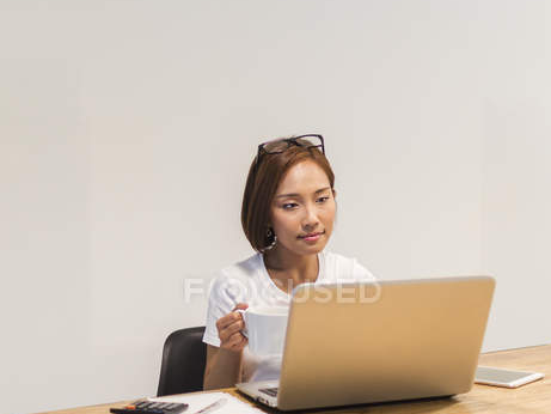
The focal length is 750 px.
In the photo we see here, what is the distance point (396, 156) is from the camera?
3.42 m

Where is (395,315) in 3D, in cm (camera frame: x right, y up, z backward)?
(21, -19, -130)

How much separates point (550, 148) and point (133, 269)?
2.29 metres

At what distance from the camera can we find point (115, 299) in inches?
110

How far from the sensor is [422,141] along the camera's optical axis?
349 centimetres

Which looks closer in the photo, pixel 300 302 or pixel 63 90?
pixel 300 302

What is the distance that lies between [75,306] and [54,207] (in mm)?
366

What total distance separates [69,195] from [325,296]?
1676 mm

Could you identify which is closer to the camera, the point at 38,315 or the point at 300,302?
the point at 300,302

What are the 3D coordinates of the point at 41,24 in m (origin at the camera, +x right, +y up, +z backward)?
(-0.81, 0.63, -2.63)

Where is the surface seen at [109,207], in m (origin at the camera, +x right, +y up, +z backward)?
(-0.61, 0.00, -2.77)

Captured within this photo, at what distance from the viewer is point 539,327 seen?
12.7 ft

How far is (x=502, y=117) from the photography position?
3732 mm

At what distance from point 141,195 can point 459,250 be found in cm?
162

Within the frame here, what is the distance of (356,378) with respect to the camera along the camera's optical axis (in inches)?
52.9

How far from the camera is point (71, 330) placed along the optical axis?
8.90 ft

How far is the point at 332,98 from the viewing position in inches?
128

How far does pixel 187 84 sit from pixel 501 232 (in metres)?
1.79

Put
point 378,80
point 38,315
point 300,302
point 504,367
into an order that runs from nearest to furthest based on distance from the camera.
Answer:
1. point 300,302
2. point 504,367
3. point 38,315
4. point 378,80

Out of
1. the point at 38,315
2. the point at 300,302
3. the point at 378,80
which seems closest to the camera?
the point at 300,302

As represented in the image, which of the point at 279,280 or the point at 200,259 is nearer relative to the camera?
the point at 279,280

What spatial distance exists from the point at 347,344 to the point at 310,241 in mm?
659

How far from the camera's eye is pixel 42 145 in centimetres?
265
